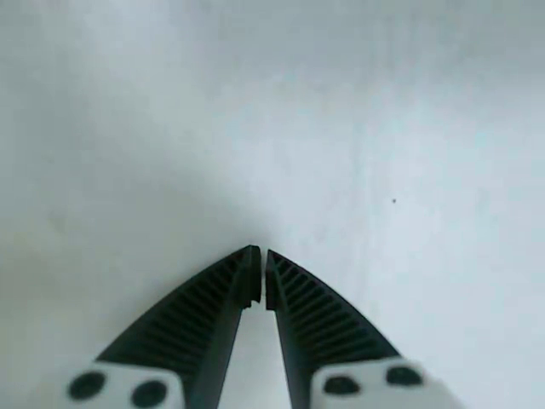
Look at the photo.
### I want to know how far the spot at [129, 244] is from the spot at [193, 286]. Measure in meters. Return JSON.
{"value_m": 0.027}

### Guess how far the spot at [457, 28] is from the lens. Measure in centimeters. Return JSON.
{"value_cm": 11.5}

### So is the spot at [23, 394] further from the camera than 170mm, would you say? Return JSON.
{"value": false}

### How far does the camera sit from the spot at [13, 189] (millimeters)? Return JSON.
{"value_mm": 112}

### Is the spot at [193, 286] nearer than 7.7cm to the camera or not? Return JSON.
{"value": false}

